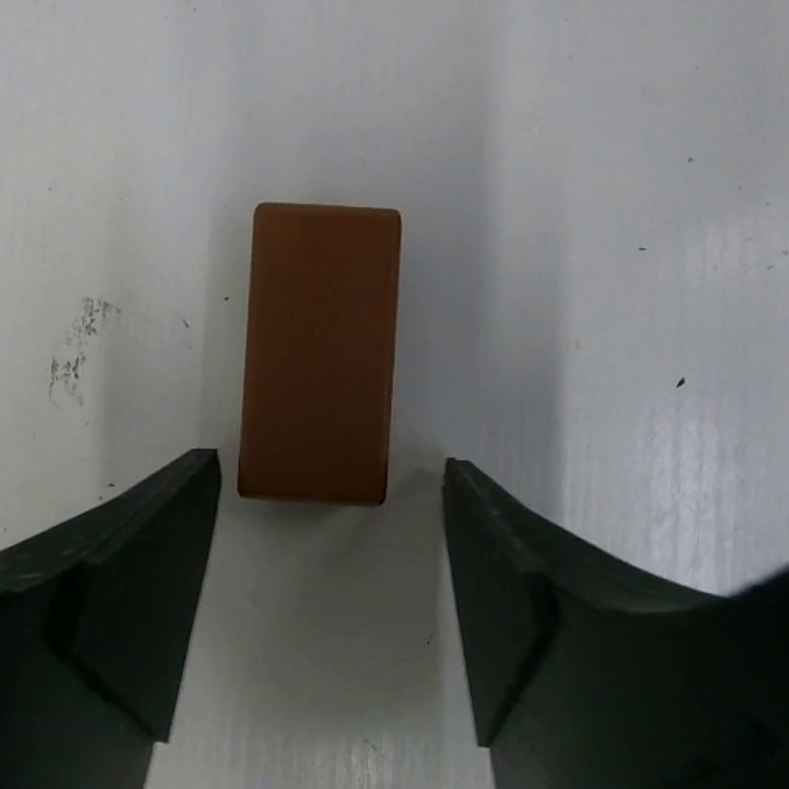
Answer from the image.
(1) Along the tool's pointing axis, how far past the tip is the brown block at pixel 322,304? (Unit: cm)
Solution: 1.3 cm
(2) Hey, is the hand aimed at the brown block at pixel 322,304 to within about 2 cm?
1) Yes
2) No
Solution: 2
